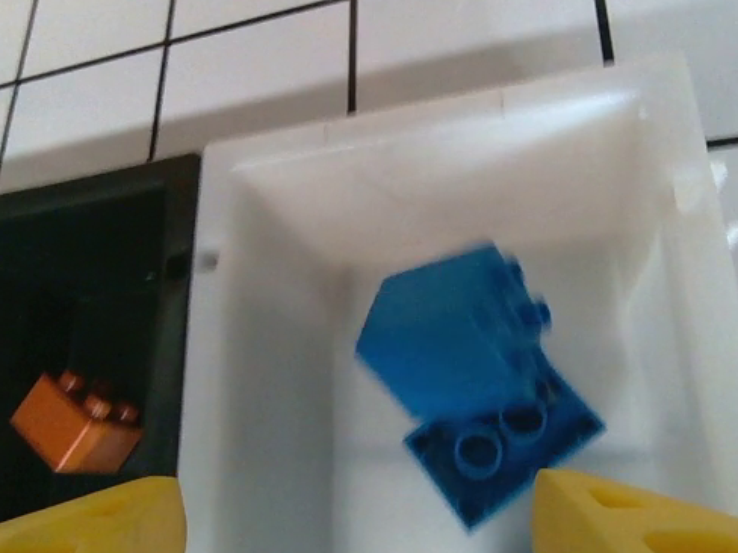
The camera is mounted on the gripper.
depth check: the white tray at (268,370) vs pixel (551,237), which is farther Pixel (551,237)
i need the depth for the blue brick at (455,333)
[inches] Approx. 6.3 in
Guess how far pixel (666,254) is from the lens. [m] Approx. 0.128 m
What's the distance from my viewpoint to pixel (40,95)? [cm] Approx. 31.6 cm
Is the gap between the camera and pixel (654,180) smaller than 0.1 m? No
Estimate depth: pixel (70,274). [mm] Approx. 226 mm
